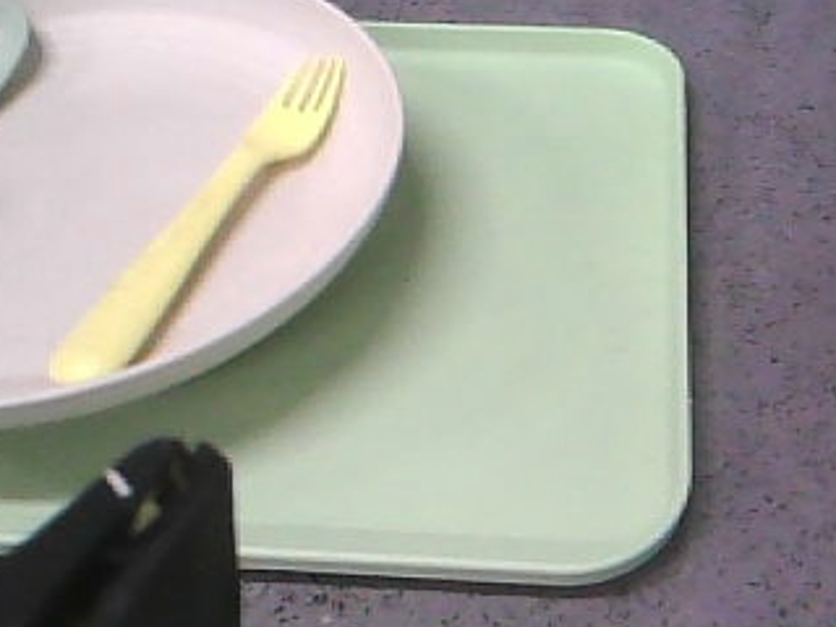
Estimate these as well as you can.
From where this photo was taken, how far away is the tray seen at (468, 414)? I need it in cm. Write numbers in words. thirty-eight centimetres
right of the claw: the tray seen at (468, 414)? no
